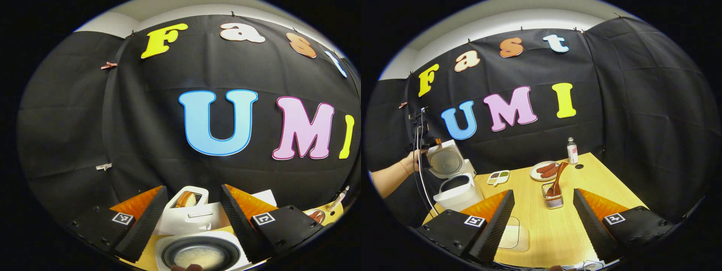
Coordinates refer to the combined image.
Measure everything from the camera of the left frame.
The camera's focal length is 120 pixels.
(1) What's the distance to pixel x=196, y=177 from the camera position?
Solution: About 51.7 centimeters.
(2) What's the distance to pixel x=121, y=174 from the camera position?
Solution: About 69.1 centimeters.
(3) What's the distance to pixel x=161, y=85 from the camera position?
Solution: About 51.2 centimeters.
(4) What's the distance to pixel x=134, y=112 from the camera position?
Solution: About 59.0 centimeters.
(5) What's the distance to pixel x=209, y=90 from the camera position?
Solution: About 44.1 centimeters.
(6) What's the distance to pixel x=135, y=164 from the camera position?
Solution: About 64.4 centimeters.
